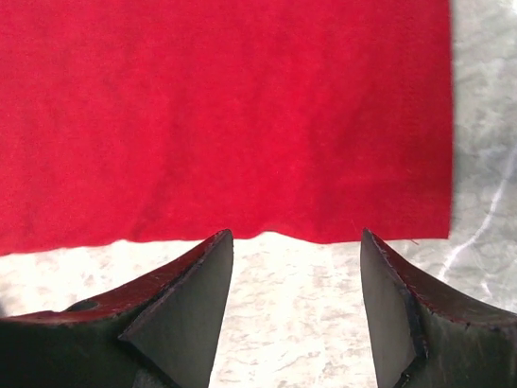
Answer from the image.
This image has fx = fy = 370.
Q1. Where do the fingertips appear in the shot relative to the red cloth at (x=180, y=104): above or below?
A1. below

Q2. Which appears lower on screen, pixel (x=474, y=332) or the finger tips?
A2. pixel (x=474, y=332)

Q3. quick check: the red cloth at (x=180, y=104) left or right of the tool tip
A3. left

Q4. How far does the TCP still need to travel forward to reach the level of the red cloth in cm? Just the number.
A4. 10.0

